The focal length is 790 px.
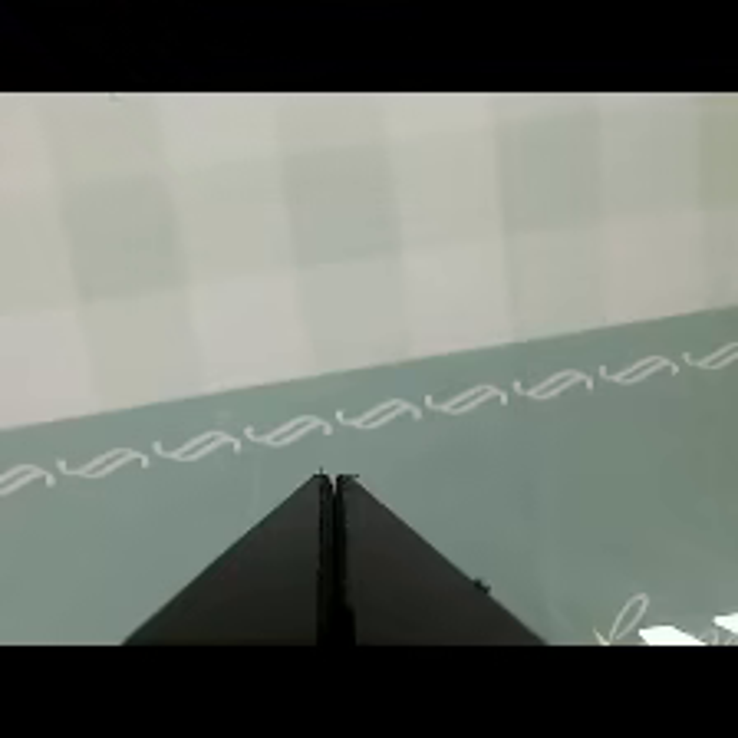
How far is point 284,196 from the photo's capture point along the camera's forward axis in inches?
11.21

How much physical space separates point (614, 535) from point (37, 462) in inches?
9.02

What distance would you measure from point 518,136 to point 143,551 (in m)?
0.21

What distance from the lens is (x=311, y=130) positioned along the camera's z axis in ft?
0.92

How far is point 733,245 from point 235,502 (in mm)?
218

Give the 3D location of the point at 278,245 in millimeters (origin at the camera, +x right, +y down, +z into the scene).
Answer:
(-24, -50, 288)

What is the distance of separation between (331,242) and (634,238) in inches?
4.61

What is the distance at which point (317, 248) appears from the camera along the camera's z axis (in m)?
0.29

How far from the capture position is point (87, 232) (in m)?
0.28

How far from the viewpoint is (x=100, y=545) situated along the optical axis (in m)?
0.30

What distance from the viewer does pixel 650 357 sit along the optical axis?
31.5 centimetres

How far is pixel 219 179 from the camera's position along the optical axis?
0.28m

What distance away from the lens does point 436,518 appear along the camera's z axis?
315 millimetres

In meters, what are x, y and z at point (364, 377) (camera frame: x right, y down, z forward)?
(0.008, -0.002, 0.303)

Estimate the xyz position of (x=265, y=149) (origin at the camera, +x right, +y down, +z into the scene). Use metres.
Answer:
(-0.028, -0.082, 0.280)

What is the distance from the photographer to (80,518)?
0.30 metres

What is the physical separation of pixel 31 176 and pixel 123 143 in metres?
0.03

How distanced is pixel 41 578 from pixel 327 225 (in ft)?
0.56
